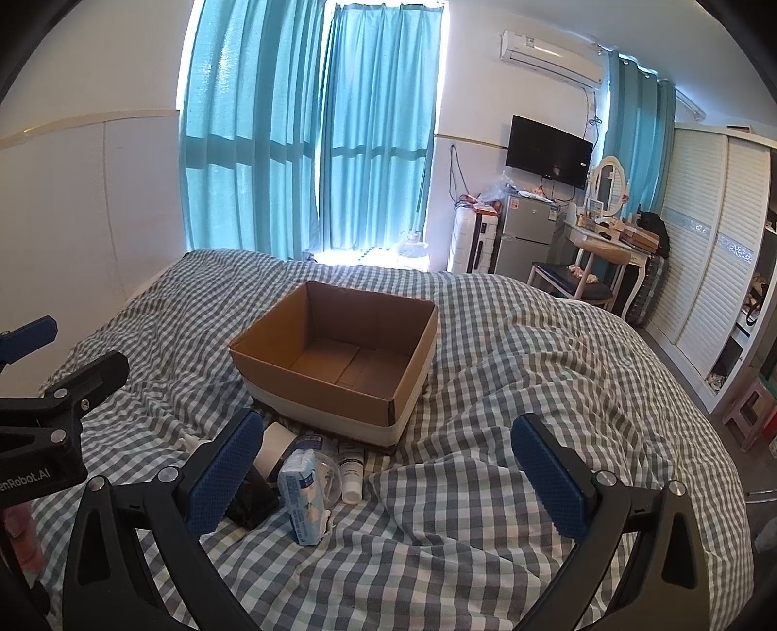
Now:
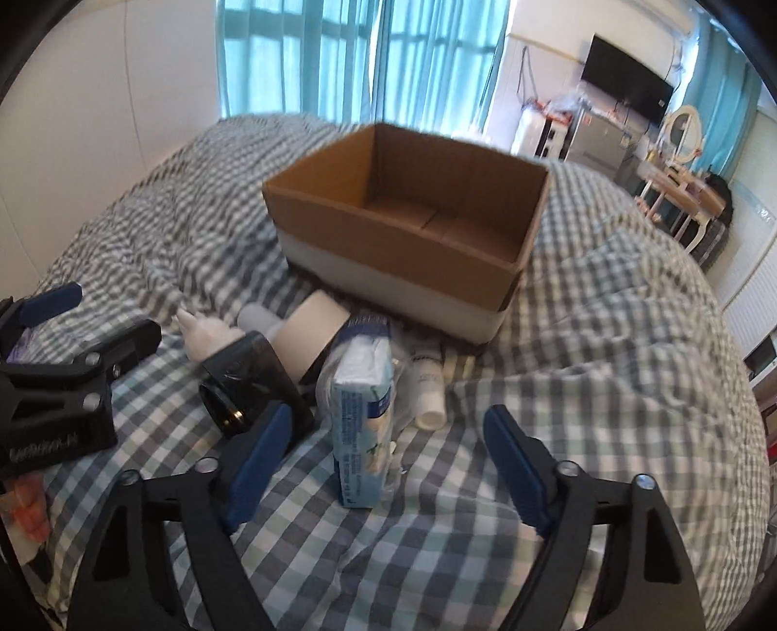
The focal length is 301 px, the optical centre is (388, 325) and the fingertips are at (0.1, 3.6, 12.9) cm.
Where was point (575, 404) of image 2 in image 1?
[444, 480]
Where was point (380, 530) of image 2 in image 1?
[321, 556]
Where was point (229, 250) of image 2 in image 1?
[209, 389]
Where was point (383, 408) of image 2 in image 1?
[308, 483]
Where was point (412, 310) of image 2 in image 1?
[339, 430]
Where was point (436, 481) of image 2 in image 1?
[353, 529]
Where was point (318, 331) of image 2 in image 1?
[276, 448]
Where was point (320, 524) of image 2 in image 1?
[285, 551]
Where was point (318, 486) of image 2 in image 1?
[284, 534]
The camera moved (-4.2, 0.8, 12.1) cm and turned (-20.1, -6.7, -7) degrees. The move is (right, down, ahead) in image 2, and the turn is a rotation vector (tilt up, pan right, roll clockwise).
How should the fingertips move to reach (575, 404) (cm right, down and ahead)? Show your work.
Match in image 1: (444, 480)
Lens distortion: too large to triangulate
Depth ≈ 14.6 cm
Right of the camera ≈ 10.9 cm
Down from the camera ≈ 4.6 cm
From the fingertips = (right, down, depth) - fingertips = (10.9, 4.6, 14.6) - (0.1, 3.6, 12.9) = (10.8, 1.0, 1.7) cm
Would the fingertips close on that exact spot? no
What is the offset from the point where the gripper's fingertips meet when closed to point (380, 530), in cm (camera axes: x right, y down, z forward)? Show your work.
Match in image 1: (321, 556)
Lens distortion: too large to triangulate
Depth ≈ 11.5 cm
Right of the camera ≈ -0.4 cm
Down from the camera ≈ 9.5 cm
From the fingertips = (right, down, depth) - fingertips = (-0.4, 9.5, 11.5) - (0.1, 3.6, 12.9) = (-0.5, 5.9, -1.4) cm
Would the fingertips close on that exact spot? no
